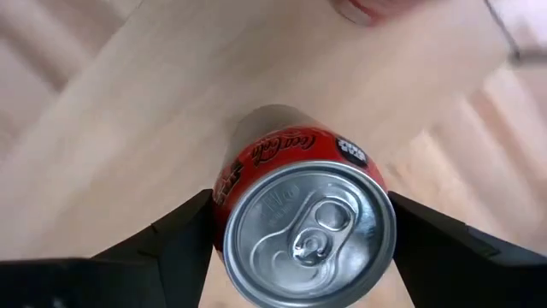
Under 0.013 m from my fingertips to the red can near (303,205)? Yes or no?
No.
